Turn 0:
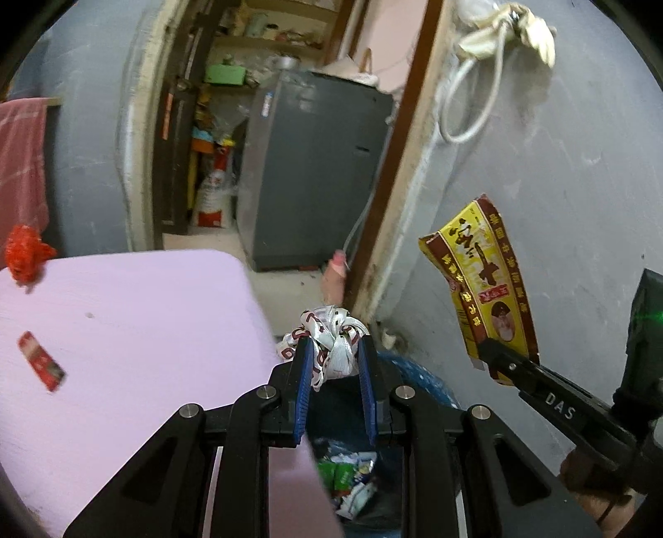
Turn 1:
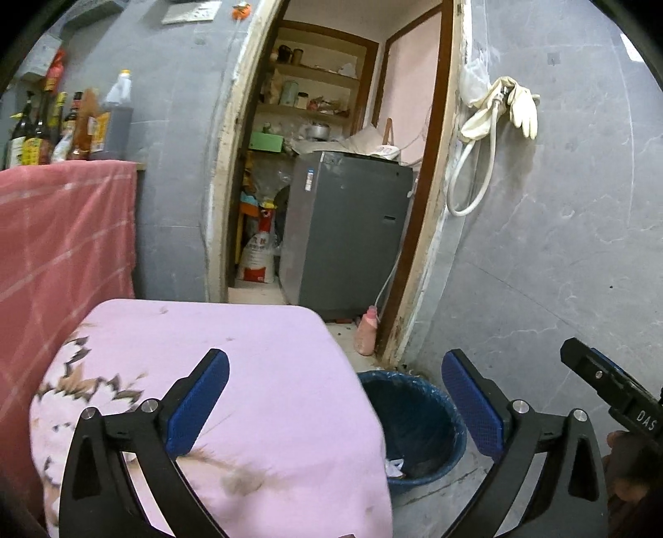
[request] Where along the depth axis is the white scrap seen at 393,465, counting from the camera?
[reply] About 47.5 centimetres
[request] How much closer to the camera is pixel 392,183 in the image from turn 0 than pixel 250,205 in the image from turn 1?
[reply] 73.3 centimetres
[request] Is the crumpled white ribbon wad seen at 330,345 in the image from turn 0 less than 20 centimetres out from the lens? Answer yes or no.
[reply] Yes
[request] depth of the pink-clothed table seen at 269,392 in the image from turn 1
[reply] About 27.5 centimetres
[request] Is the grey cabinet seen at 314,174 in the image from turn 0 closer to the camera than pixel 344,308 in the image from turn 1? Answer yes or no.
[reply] Yes
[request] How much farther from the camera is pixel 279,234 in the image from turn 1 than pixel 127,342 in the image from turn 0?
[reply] 148.3 centimetres
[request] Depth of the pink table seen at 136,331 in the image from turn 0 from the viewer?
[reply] About 15.8 centimetres
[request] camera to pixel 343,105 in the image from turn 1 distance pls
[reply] About 171.6 centimetres
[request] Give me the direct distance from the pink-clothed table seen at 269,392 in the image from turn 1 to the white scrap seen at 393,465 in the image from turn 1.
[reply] About 43.1 centimetres
